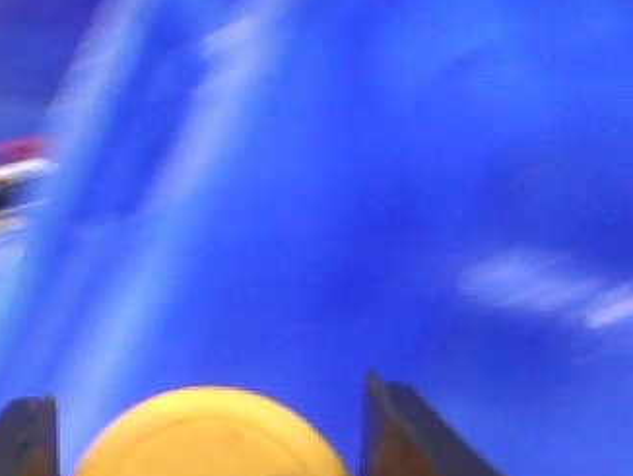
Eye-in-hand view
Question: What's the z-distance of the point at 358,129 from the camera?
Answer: ~28.0 centimeters

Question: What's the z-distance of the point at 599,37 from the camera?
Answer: ~27.4 centimeters

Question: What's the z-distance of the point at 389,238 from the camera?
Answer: ~30.8 centimeters

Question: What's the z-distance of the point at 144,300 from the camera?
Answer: ~22.2 centimeters

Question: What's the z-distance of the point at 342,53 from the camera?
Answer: ~26.5 centimeters

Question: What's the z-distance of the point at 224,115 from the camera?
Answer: ~23.4 centimeters

